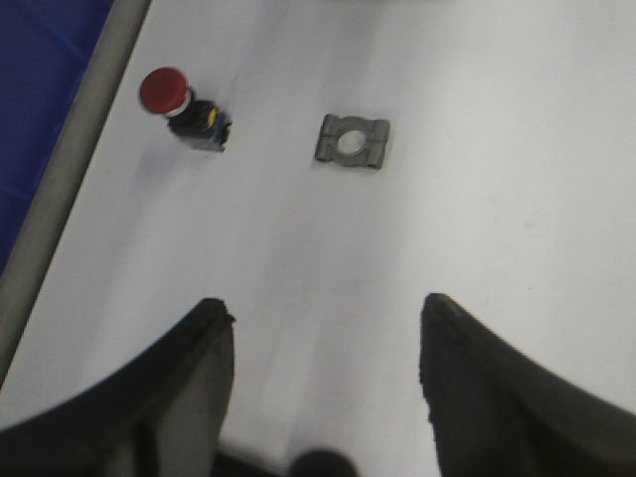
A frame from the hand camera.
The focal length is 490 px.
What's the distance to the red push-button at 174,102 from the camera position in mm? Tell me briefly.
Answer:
350 mm from the camera.
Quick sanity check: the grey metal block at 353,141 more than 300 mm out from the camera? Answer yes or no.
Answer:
Yes
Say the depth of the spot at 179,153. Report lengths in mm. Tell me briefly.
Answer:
Looks like 427 mm.
